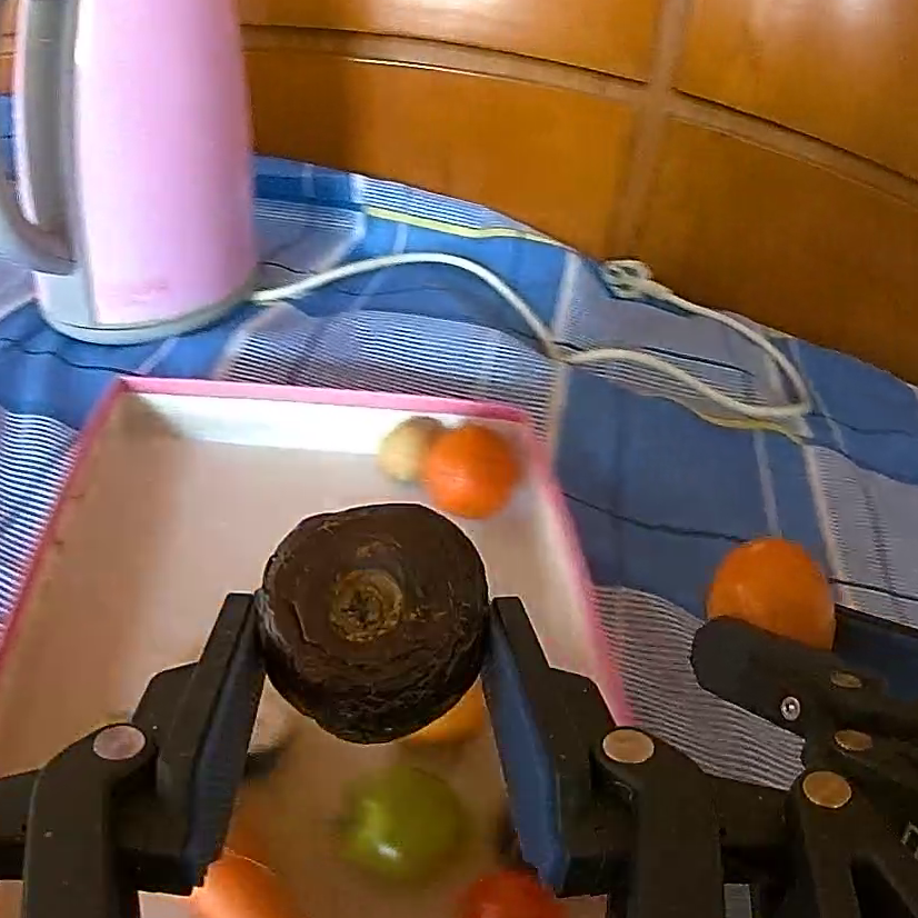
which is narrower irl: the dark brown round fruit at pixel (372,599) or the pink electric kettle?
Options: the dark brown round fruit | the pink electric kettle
the dark brown round fruit
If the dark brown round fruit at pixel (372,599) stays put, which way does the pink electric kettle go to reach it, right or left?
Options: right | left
right
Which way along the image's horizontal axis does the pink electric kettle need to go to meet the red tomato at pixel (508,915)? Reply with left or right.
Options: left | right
right
